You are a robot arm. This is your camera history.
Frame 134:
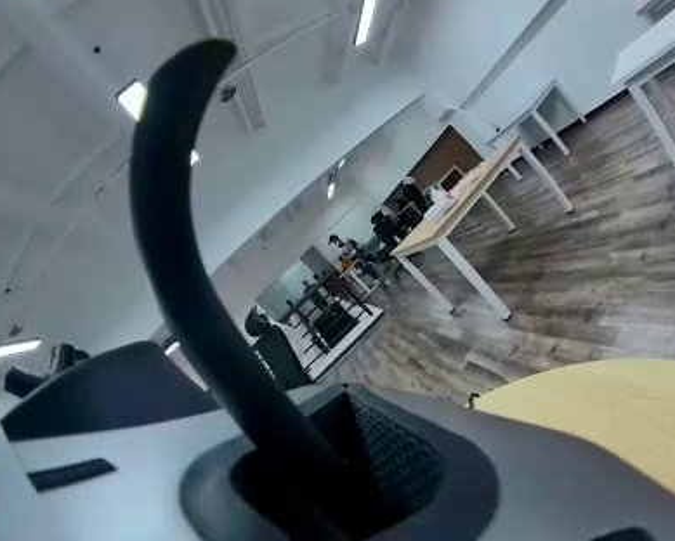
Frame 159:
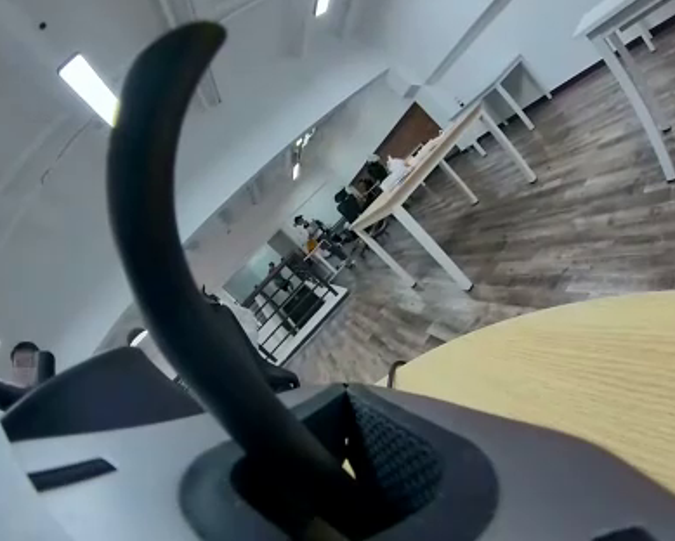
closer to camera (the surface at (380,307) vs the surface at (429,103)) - The surface at (380,307).
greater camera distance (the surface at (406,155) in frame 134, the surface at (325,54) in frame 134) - The surface at (406,155) in frame 134.
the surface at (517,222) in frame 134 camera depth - 7.8 feet.
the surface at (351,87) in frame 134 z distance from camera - 12.8 feet.
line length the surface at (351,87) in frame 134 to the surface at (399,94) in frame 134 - 2.8 feet.
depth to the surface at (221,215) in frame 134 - 12.0 feet.
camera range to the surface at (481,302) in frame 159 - 4.5 feet.
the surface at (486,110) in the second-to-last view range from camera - 11.8 feet.
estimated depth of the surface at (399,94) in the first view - 13.0 feet.
